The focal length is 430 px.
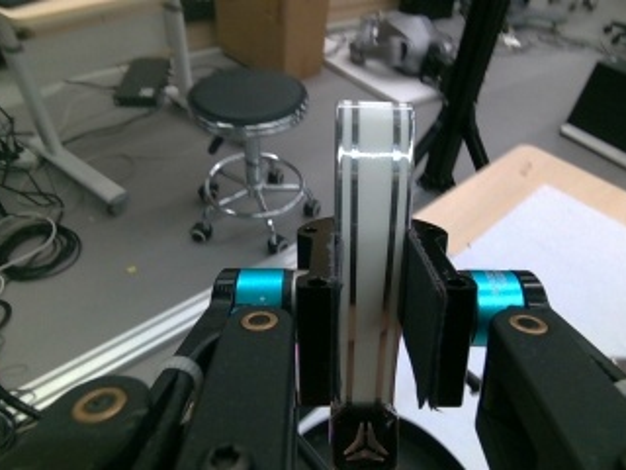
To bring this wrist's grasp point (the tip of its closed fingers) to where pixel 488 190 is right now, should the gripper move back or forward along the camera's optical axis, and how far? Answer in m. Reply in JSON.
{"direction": "forward", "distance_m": 0.482}

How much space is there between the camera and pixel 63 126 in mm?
1760

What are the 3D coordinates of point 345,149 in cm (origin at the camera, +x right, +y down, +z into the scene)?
(0.7, -1.8, 9.1)

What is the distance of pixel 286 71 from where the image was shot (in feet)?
6.837

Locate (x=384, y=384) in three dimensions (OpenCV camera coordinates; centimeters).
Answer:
(1.6, 3.3, 9.4)

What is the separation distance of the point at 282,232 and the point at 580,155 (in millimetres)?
1380

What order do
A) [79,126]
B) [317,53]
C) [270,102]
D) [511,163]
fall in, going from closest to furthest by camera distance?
1. [511,163]
2. [270,102]
3. [79,126]
4. [317,53]

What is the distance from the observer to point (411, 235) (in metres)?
0.091

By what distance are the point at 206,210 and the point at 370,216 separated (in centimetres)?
128.9

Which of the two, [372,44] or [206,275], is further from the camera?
[372,44]

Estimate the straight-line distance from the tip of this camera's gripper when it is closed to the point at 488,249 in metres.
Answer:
0.417

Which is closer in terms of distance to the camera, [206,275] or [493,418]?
[493,418]

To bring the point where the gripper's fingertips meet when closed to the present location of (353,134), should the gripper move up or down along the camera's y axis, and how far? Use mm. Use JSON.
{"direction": "up", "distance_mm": 29}

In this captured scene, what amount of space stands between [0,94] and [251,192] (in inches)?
54.96

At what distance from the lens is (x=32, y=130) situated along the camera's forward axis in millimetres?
1710

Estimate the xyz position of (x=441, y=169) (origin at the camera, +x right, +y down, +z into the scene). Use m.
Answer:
(0.453, -0.231, 1.484)

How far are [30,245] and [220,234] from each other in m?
0.550

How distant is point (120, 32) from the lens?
152.3cm

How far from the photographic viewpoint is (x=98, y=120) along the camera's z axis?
180.6 centimetres

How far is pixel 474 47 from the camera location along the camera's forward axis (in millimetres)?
1220

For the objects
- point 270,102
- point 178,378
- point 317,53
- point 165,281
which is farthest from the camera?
point 317,53

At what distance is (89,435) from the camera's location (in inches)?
1.97

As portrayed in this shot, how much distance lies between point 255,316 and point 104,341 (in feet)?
3.822

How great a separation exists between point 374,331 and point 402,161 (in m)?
0.037

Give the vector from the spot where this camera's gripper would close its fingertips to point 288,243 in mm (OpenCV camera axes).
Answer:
(-89, 20, 1239)

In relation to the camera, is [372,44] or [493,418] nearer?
[493,418]

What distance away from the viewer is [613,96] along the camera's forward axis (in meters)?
1.751
